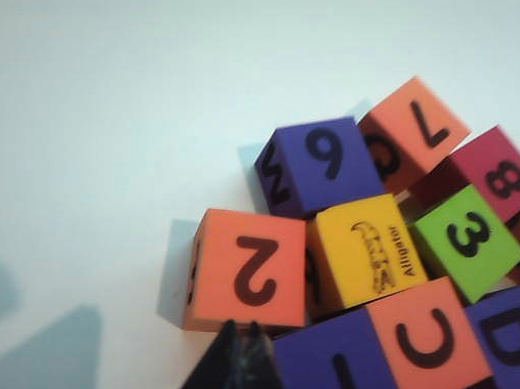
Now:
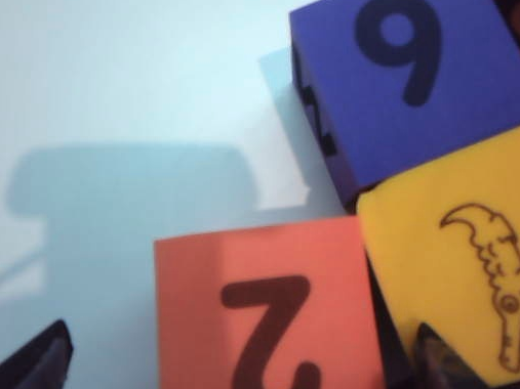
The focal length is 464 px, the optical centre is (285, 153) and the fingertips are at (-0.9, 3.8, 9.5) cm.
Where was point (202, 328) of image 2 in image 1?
[225, 253]
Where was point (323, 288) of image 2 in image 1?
[284, 248]
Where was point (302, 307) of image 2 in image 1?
[273, 255]
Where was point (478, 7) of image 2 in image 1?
[357, 142]
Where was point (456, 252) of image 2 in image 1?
[356, 241]
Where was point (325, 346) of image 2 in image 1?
[281, 274]
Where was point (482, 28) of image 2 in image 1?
[359, 150]
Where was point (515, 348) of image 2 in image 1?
[379, 283]
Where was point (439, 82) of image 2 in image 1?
[341, 171]
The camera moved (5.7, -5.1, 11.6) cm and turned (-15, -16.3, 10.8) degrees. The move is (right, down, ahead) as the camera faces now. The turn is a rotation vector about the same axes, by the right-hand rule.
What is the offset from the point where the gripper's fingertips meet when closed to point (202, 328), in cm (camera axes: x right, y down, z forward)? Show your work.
In image 1: (225, 253)
Lens distortion: small
Corrected for the turn = (225, 253) rotated by (15, 16.3, -10.8) degrees = (366, 127)
Shift in y = 127 - 328 = -201 px
Pixels from centre = 127 - 153 = -26 px
Depth = (focal length · move down - pixels from centre · move ahead) / shift = (464 · (-5.1) - (-26) · 11.6) / (-201) = (-2366.4 - (-301.6)) / (-201) = -2064.8 / (-201) = 10.3 cm
Right of the camera = (x - centre x) · depth / focal length = (202 - 285) · 10.3 / 464 = -1.8 cm
Down from the camera = (y - centre y) · depth / focal length = (328 - 153) · 10.3 / 464 = 3.9 cm
From the fingertips = (right, down, depth) - fingertips = (-1.8, 3.9, 10.3) - (-0.9, 3.8, 9.5) = (-0.9, 0.1, 0.8) cm
Would the fingertips close on that exact spot? maybe
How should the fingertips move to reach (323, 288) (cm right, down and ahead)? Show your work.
In image 1: (284, 248)
Lens distortion: small
Corrected for the turn = (284, 248) rotated by (15, 16.3, -10.8) degrees = (425, 112)
Shift in y = 112 - 288 = -176 px
Pixels from centre = 112 - 153 = -41 px
Depth = (focal length · move down - pixels from centre · move ahead) / shift = (464 · (-5.1) - (-41) · 11.6) / (-176) = (-2366.4 - (-475.6)) / (-176) = -1890.8 / (-176) = 10.7 cm
Right of the camera = (x - centre x) · depth / focal length = (323 - 285) · 10.7 / 464 = 0.9 cm
Down from the camera = (y - centre y) · depth / focal length = (288 - 153) · 10.7 / 464 = 3.1 cm
From the fingertips = (right, down, depth) - fingertips = (0.9, 3.1, 10.7) - (-0.9, 3.8, 9.5) = (1.8, -0.7, 1.2) cm
Would the fingertips close on that exact spot? maybe
